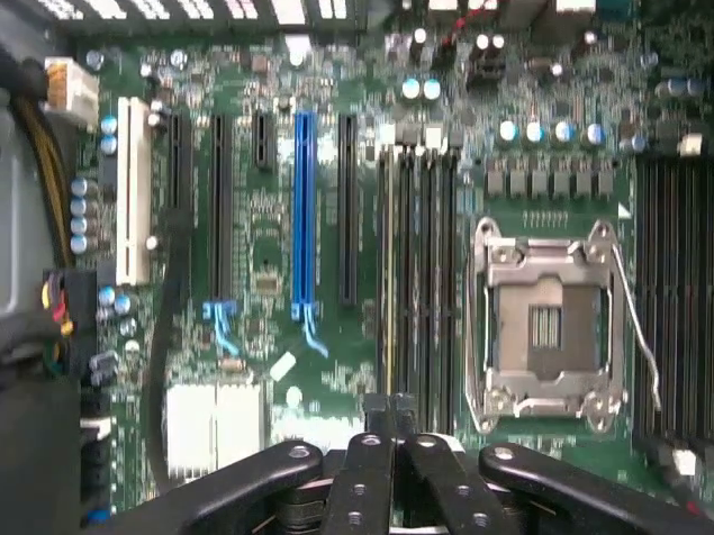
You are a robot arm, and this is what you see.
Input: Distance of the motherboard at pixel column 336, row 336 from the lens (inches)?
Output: 8.5 inches
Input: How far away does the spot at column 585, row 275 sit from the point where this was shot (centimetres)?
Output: 20.8 centimetres
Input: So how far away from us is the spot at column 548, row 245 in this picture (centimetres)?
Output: 21.0 centimetres
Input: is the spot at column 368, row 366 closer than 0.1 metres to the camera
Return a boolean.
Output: False
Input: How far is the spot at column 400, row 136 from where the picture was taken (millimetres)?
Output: 205 millimetres
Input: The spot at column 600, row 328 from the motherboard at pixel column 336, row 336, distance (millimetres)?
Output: 127 millimetres
